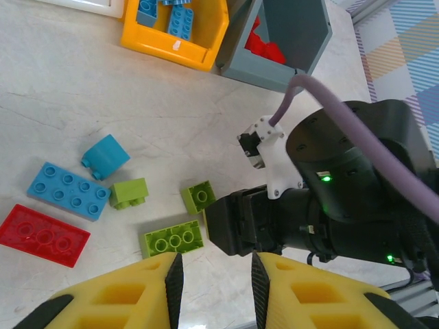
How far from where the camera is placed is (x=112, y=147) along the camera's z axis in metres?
0.265

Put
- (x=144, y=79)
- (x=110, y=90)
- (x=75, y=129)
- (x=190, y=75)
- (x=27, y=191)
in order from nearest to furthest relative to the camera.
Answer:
1. (x=27, y=191)
2. (x=75, y=129)
3. (x=110, y=90)
4. (x=144, y=79)
5. (x=190, y=75)

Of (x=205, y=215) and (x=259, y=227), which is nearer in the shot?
(x=259, y=227)

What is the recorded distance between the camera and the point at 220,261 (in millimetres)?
332

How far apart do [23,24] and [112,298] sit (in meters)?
0.328

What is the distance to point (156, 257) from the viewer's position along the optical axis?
8.3 cm

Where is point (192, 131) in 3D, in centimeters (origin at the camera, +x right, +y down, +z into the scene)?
(-3.1, -4.6, 36.0)

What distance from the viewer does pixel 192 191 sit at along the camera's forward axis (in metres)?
0.317

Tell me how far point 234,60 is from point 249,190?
0.195m

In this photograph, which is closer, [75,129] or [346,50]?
[75,129]

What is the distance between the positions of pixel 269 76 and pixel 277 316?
38.8 centimetres

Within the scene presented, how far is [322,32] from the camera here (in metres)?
0.410

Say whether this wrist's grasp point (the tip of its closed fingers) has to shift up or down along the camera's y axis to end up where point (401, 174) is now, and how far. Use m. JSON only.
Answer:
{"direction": "up", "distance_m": 0.032}

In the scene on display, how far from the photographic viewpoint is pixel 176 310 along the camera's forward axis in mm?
83

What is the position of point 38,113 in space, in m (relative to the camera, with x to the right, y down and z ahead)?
(-0.176, -0.051, 0.264)

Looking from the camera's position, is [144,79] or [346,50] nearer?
[144,79]

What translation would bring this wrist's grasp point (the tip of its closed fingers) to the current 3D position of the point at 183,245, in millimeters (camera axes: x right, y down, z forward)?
(-36, 53, 204)

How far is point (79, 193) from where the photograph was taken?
0.249 metres

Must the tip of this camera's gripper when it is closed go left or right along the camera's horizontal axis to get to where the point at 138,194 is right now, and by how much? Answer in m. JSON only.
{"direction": "left", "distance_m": 0.077}

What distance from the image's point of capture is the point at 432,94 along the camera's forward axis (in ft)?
2.100

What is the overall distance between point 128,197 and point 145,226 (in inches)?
1.91

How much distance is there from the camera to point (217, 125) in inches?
15.21

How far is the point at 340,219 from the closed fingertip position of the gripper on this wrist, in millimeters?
117

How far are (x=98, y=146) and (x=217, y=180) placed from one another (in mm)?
158

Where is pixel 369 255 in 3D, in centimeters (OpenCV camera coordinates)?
(11.0, 6.4, 19.0)

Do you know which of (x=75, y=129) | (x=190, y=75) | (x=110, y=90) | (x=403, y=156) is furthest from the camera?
(x=190, y=75)

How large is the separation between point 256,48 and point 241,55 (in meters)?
0.066
